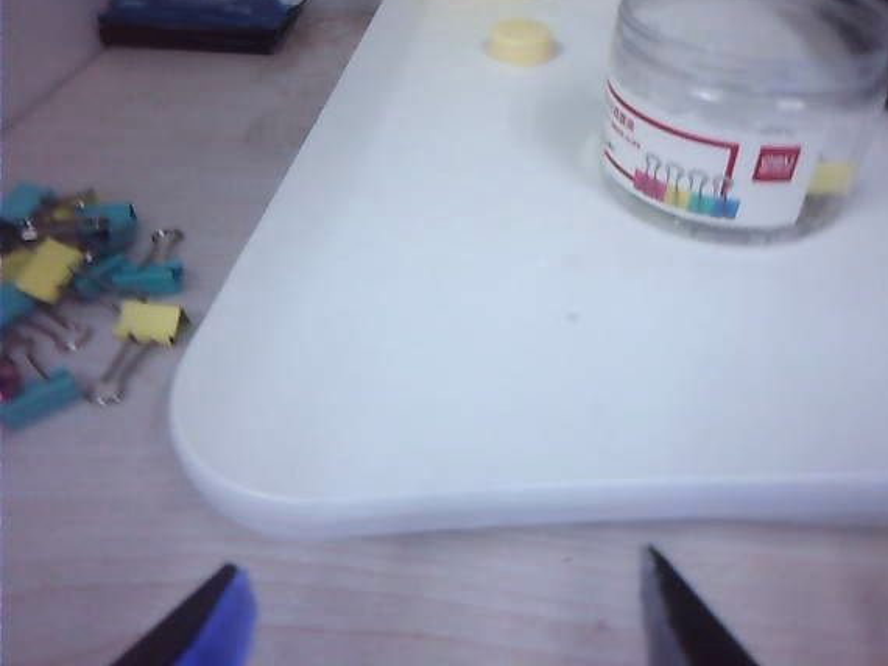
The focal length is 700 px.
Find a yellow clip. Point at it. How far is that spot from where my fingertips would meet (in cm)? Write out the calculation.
Where the fingertips would meet: pixel (442, 577), depth ~ 9.5 cm
Yellow clip: pixel (53, 261), depth ~ 30.7 cm
Ahead = object depth - fingertip depth = 30.7 - 9.5 = 21.2 cm
Right of the fingertips ~ -18.8 cm
Down from the fingertips ~ -5.2 cm
Distance = sqrt(ahead**2 + right**2 + down**2) = sqrt(21.2**2 + (-18.8)**2 + (-5.2)**2) = 28.8 cm
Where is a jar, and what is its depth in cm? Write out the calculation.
Location: (753, 72)
Opposite edges: (609, 77), (873, 122)
Size in pixels = sqrt((873 - 609)**2 + (122 - 77)**2) = 268 px
Physical size ~ 9.1 cm
Depth = focal length * physical size / size in pixels = 700 * 9.1 / 268 = 23.8 cm
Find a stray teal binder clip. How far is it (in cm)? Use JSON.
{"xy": [116, 236], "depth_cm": 33.1}
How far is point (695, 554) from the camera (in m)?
0.23
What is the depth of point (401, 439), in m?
0.19
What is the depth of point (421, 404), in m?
0.20
